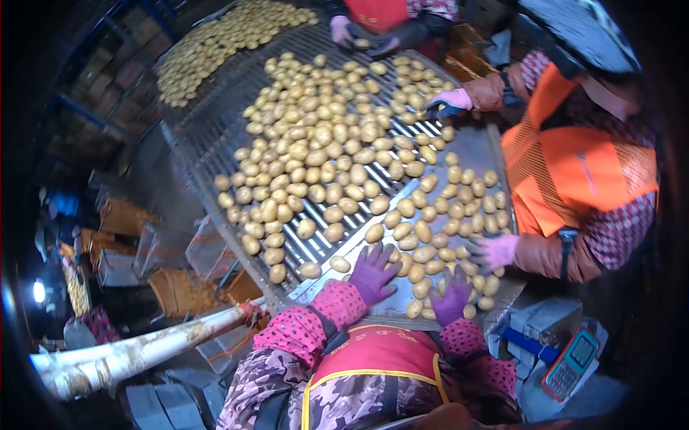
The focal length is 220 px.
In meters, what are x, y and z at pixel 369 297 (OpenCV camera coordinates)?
(0.073, 0.188, 0.497)

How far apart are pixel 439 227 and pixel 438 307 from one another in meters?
0.26

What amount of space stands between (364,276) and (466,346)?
0.30m

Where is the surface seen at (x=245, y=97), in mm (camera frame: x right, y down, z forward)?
(-396, -512, 774)

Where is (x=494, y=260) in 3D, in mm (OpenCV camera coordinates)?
(433, 118, 497)

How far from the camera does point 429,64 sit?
0.64 metres

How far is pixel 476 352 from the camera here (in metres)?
0.35

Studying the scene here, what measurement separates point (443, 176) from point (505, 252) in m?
0.30

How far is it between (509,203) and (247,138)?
0.96 metres

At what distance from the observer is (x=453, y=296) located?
0.48 m

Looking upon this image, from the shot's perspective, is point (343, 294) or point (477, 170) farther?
point (477, 170)

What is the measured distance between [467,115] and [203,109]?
1.08 metres

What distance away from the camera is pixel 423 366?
251 millimetres

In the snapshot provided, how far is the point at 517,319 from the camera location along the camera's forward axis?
0.79m

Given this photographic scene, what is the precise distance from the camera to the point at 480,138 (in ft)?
2.04

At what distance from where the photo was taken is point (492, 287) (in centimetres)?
52.6

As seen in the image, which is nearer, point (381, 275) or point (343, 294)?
point (343, 294)

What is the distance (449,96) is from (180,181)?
75.70 inches

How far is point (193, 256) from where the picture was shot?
845 millimetres

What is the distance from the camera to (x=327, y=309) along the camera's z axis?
0.43 m

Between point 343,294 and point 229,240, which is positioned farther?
point 229,240
